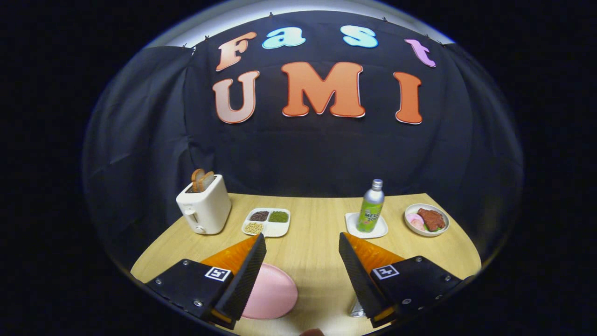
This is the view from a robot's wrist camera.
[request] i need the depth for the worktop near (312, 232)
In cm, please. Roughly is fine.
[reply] ~46 centimetres
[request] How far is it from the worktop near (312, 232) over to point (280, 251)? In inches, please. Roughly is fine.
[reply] ~5 inches
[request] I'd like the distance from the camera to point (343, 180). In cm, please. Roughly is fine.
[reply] ~74 centimetres
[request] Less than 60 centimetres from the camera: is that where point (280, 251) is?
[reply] yes
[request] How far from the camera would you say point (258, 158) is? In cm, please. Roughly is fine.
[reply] ~77 centimetres
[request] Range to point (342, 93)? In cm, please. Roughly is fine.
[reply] ~56 centimetres
